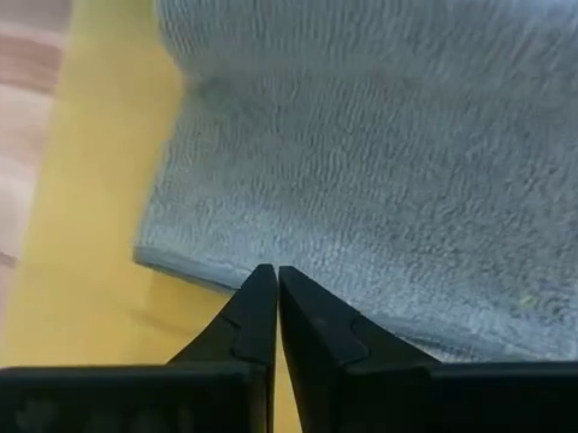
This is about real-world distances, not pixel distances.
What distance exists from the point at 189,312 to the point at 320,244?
6.7 centimetres

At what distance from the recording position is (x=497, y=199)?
0.133 meters

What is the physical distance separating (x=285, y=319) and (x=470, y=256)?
7.5cm

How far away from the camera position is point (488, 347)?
0.128 metres

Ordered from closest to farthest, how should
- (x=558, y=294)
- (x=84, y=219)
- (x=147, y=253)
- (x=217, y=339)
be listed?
1. (x=217, y=339)
2. (x=558, y=294)
3. (x=147, y=253)
4. (x=84, y=219)

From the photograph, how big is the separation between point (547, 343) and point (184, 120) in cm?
14.8

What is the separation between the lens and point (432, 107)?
134mm

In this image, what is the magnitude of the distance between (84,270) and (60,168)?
51mm

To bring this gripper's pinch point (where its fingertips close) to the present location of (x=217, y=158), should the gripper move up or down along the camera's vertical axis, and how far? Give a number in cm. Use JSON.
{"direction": "up", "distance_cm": 4.1}

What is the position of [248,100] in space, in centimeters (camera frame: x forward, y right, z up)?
(15.1, -1.6, 4.5)

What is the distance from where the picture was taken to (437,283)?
0.444 feet

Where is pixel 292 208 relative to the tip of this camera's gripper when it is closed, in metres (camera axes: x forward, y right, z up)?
(0.037, 0.002, 0.021)

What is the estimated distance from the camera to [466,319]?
0.131 meters

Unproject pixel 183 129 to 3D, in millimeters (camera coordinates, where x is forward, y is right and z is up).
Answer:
(159, -44, 36)

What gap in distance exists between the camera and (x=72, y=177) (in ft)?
0.585

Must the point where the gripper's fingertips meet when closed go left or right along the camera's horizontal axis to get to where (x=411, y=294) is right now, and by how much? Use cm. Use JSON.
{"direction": "right", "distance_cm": 4.1}

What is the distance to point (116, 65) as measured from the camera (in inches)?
6.81

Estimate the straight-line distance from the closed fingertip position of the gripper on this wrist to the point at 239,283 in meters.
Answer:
0.041

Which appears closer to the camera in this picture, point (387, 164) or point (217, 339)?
point (217, 339)

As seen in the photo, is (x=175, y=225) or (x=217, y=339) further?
(x=175, y=225)

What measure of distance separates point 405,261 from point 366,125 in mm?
49

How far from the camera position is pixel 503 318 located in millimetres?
130

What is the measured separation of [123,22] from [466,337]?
188mm

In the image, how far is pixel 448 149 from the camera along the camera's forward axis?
0.445 ft

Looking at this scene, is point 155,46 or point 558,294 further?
point 155,46

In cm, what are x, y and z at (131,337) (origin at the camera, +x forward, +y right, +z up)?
(17.3, -7.2, -5.6)

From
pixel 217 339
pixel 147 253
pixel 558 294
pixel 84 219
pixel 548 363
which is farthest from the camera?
pixel 84 219
